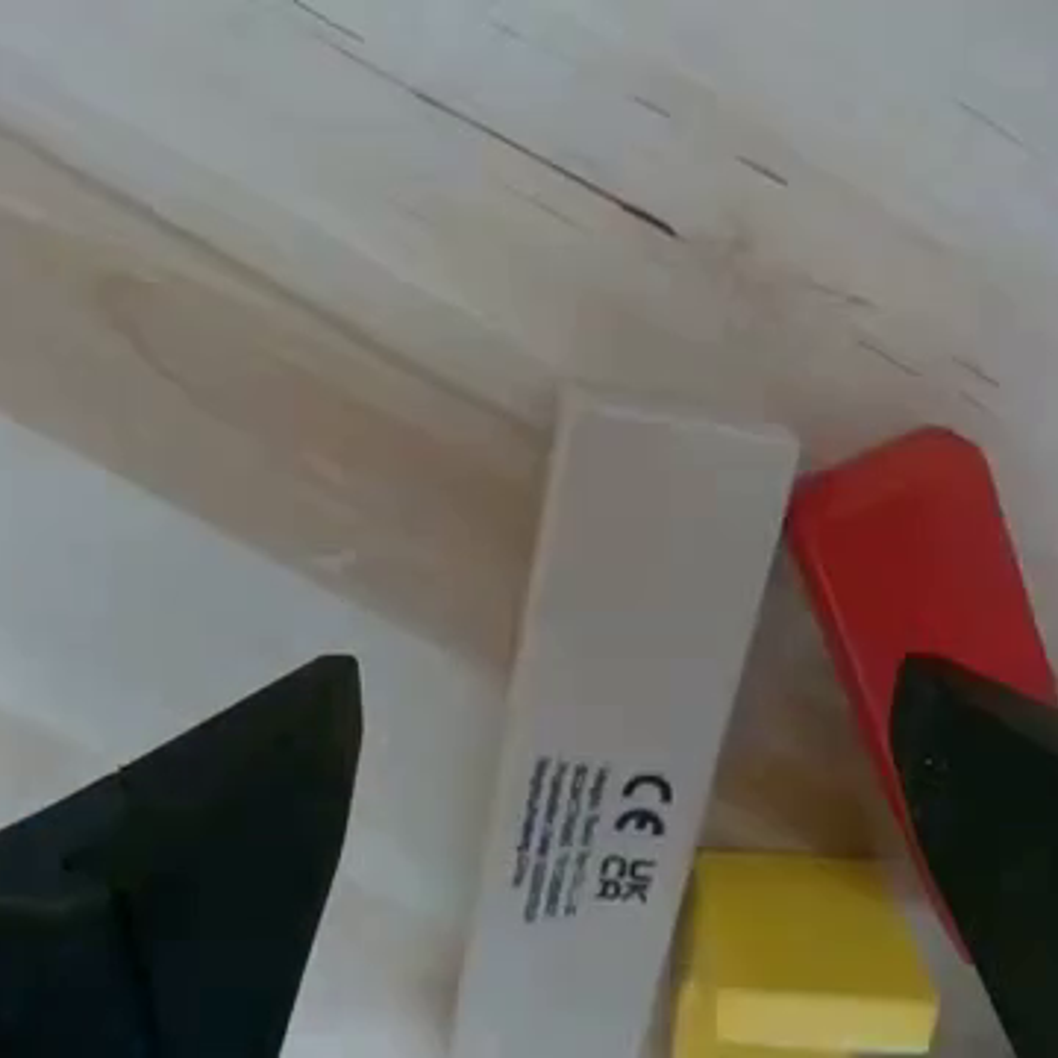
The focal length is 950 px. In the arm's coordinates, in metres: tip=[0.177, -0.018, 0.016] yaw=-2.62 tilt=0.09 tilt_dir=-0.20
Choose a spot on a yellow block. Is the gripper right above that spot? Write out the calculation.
Yellow block: at (806, 956)
Going straight down, the gripper lands at: (627, 644)
Gap right in the image ≈ 0.027 m
Gap up in the image ≈ -0.047 m
Image right, in the arm's axes = (cos(yaw), sin(yaw)) = (cos(-2.62), sin(-2.62)) = (-0.867, -0.498)
Image up, in the arm's axes = (-sin(yaw), cos(yaw)) = (0.498, -0.867)
Move = gap right × image right + gap up × image up = 0.027 × (-0.867, -0.498) + (-0.047) × (0.498, -0.867) = (-0.047, 0.027) m
Target = tip + move = (0.177, -0.018) + (-0.047, 0.027) = (0.130, 0.009) m
Length of the move = √((-0.047)² + 0.027²) = 0.054 m
Lined up (within 0.02 m)? 0.054 ≥ 0.02, so no
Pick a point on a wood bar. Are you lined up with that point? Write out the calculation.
Wood bar: at (624, 721)
Going straight down, the gripper lands at: (627, 644)
Gap right in the image ≈ -0.001 m
Gap up in the image ≈ -0.011 m
Image right, in the arm's axes = (cos(yaw), sin(yaw)) = (cos(-2.62), sin(-2.62)) = (-0.867, -0.498)
Image up, in the arm's axes = (-sin(yaw), cos(yaw)) = (0.498, -0.867)
Move = gap right × image right + gap up × image up = -0.001 × (-0.867, -0.498) + (-0.011) × (0.498, -0.867) = (-0.005, 0.010) m
Target = tip + move = (0.177, -0.018) + (-0.005, 0.010) = (0.172, -0.008) m
Length of the move = √((-0.005)² + 0.010²) = 0.011 m
Lined up (within 0.02 m)? 0.011 < 0.02, so yes
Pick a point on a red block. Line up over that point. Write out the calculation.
Red block: at (921, 556)
Going straight down, the gripper lands at: (627, 644)
Gap right in the image ≈ 0.036 m
Gap up in the image ≈ 0.013 m
Image right, in the arm's axes = (cos(yaw), sin(yaw)) = (cos(-2.62), sin(-2.62)) = (-0.867, -0.498)
Image up, in the arm's axes = (-sin(yaw), cos(yaw)) = (0.498, -0.867)
Move = gap right × image right + gap up × image up = 0.036 × (-0.867, -0.498) + 0.013 × (0.498, -0.867) = (-0.025, -0.029) m
Target = tip + move = (0.177, -0.018) + (-0.025, -0.029) = (0.152, -0.047) m
Length of the move = √((-0.025)² + (-0.029)²) = 0.038 m
Lined up already (within 0.02 m)? 0.038 ≥ 0.02, so no
